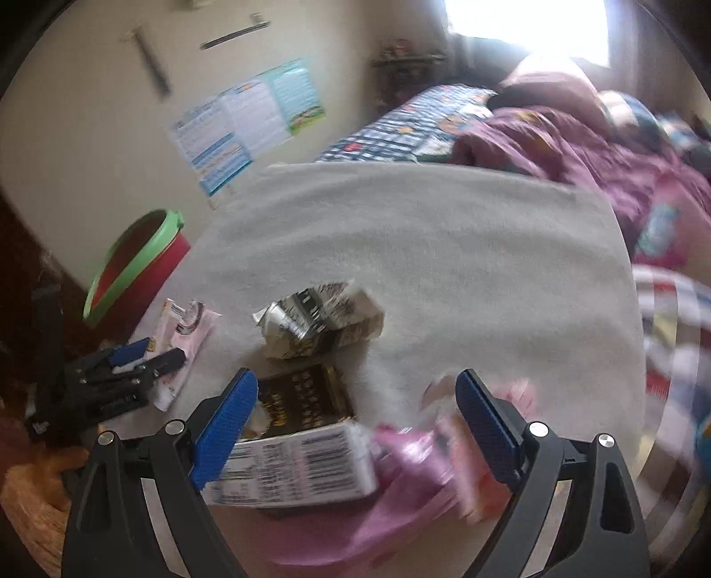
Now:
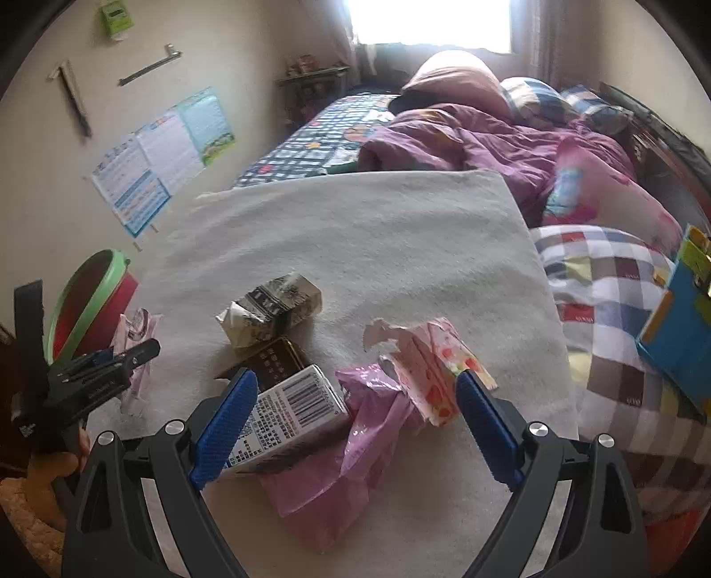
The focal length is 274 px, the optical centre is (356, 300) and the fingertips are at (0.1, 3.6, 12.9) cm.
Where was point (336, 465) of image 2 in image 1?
[342, 538]
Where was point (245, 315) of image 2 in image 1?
[283, 324]
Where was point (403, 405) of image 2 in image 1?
[441, 502]
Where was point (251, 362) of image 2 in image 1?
[278, 380]
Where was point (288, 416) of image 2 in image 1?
[299, 476]
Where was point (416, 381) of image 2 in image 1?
[471, 462]
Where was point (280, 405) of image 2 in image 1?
[292, 460]
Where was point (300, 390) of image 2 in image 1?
[322, 450]
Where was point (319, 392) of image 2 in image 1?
[344, 460]
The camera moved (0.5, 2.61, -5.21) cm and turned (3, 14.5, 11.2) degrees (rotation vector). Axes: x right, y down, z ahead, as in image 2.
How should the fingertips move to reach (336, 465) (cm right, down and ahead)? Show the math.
Same point in image 1: (342, 538)
Lens distortion: too large to triangulate
Depth ~ 14.2 cm
Right of the camera ~ -1.2 cm
Down from the camera ~ 9.9 cm
Offset = (right, down, depth) - fingertips = (-1.2, 9.9, 14.2) - (0.1, 3.6, 12.9) = (-1.3, 6.3, 1.3) cm
Between the fingers? no
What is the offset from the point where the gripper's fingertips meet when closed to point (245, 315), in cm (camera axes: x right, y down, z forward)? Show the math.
Same point in image 1: (283, 324)
Lens distortion: small
Without the rotation = (283, 324) rotated by (-3, -14.5, -11.2) degrees = (210, 365)
Shift in y = 365 - 315 = 50 px
Pixels from centre = 365 - 300 = 65 px
Depth = (focal length * move down - pixels from centre * move ahead) / shift = (274 * 2.61 - 65 * (-5.21)) / 50 = (715.14 - (-338.65)) / 50 = 1053.79 / 50 = 21.1 cm
Right of the camera ~ -9.1 cm
Down from the camera ~ 1.2 cm
Offset = (right, down, depth) - fingertips = (-9.1, 1.2, 21.1) - (0.1, 3.6, 12.9) = (-9.2, -2.4, 8.2) cm
Between the fingers? no
